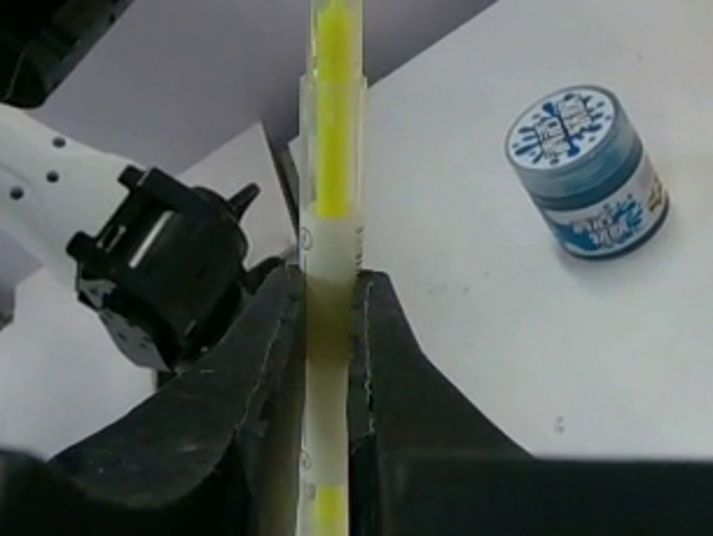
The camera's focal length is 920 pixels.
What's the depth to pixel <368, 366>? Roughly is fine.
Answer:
4 in
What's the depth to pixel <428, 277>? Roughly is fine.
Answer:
22 in
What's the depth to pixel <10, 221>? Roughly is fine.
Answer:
18 in
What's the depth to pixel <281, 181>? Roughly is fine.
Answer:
28 in
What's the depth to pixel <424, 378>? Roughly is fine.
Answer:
4 in
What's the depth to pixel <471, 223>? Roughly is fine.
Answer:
22 in
